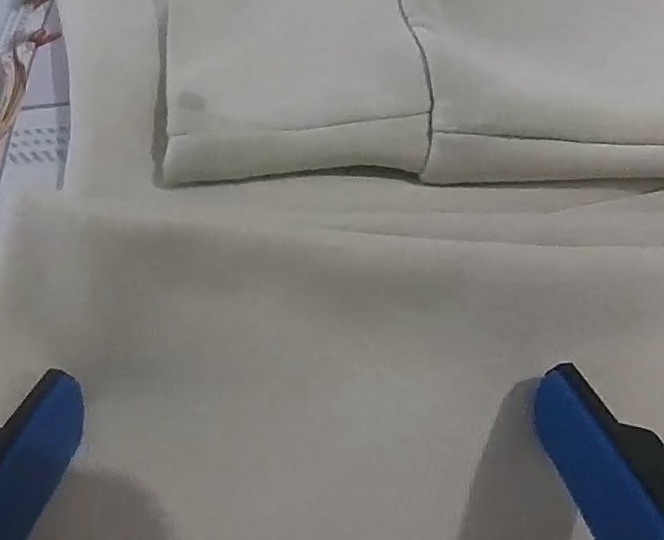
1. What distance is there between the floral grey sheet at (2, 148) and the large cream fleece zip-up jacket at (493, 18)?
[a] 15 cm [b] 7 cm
a
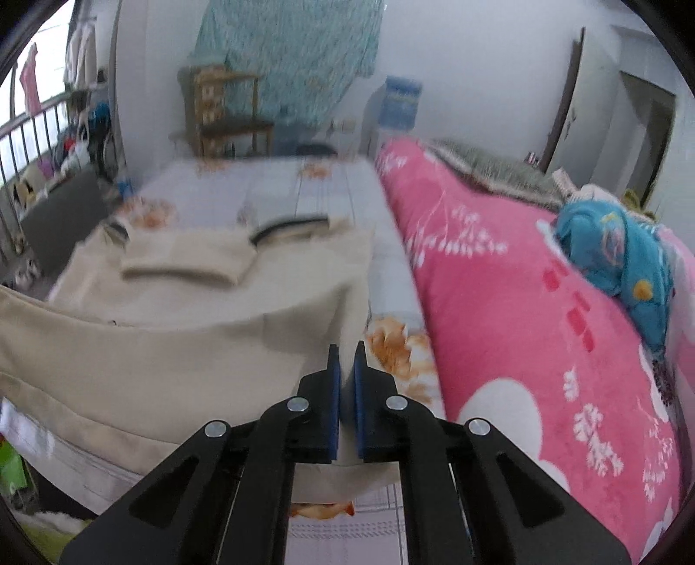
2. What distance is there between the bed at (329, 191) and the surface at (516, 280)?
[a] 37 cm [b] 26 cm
a
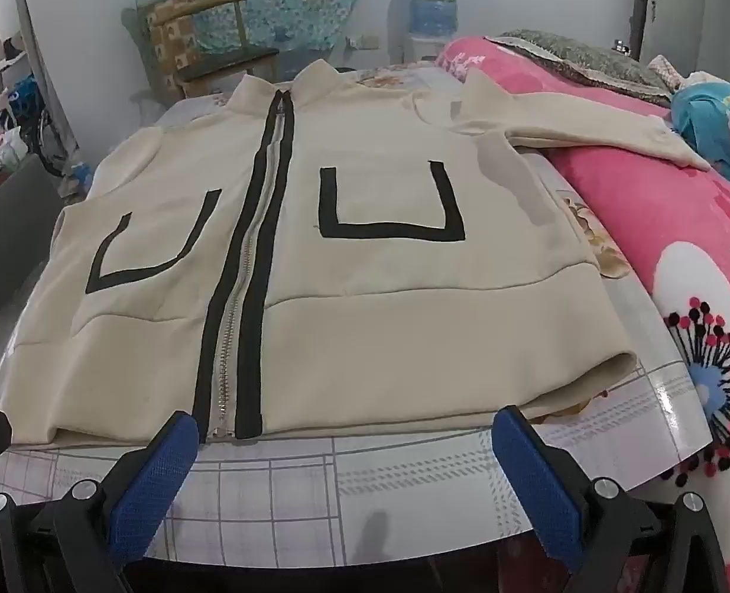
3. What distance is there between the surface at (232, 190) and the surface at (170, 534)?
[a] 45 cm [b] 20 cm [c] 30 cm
c
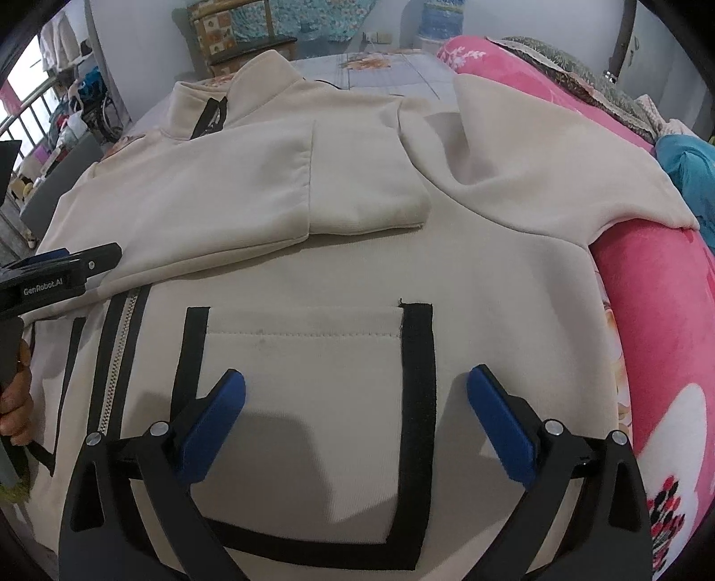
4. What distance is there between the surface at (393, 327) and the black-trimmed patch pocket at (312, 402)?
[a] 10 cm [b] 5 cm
b
